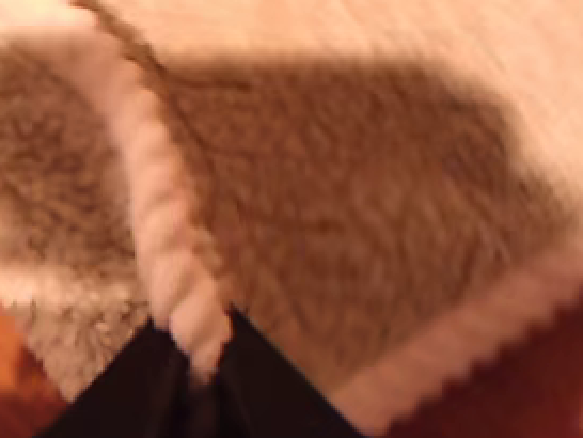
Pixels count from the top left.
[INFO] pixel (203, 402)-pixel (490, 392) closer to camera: pixel (203, 402)
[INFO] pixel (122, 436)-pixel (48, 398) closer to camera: pixel (122, 436)
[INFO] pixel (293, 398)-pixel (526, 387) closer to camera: pixel (293, 398)
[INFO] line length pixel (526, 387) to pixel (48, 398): 10 cm
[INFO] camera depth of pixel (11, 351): 21 cm
